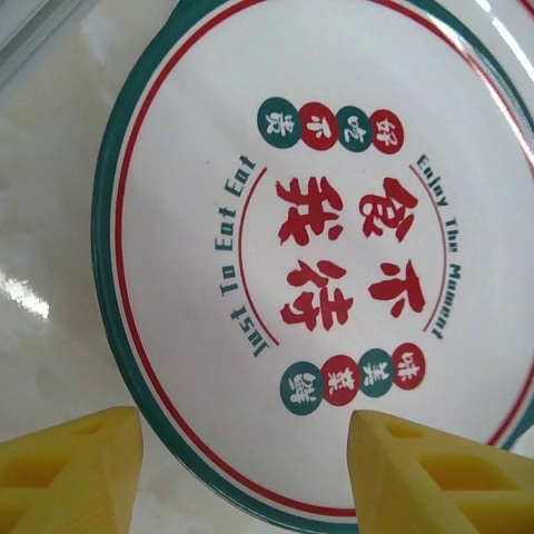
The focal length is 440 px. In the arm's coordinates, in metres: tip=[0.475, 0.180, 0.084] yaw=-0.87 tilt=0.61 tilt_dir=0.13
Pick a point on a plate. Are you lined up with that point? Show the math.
Plate: at (338, 256)
Spot straight below the gripper: (192, 387)
Gap right in the image ≈ 0.054 m
Gap up in the image ≈ 0.042 m
Image right, in the arm's axes = (cos(yaw), sin(yaw)) = (cos(-0.87), sin(-0.87)) = (0.645, -0.764)
Image up, in the arm's axes = (-sin(yaw), cos(yaw)) = (0.764, 0.645)
Move = gap right × image right + gap up × image up = 0.054 × (0.645, -0.764) + 0.042 × (0.764, 0.645) = (0.067, -0.014) m
New position = tip + move = (0.475, 0.180) + (0.067, -0.014) = (0.542, 0.166) m
Distance to move = √(0.067² + (-0.014)²) = 0.068 m
Lined up (within 0.02 m)? 0.068 ≥ 0.02, so no
